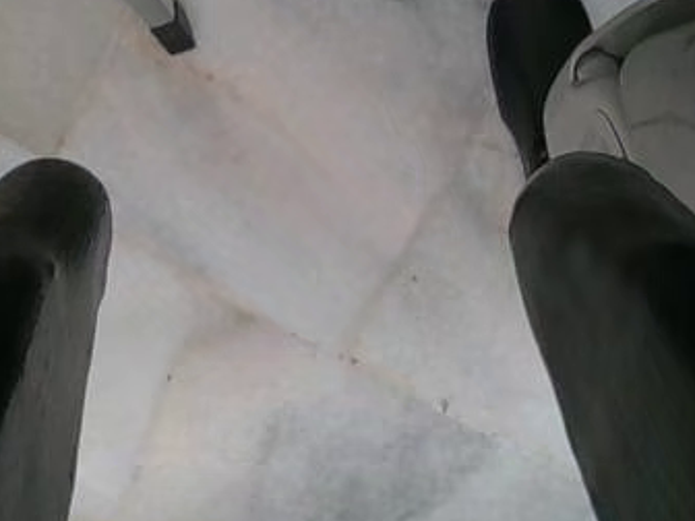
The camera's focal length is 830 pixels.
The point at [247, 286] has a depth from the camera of 62 centimetres.
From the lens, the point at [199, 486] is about 66 centimetres away.
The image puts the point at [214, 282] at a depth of 62 centimetres.
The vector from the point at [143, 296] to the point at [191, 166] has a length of 11 centimetres.
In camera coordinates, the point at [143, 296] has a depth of 63 centimetres.
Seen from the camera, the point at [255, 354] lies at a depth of 63 centimetres.
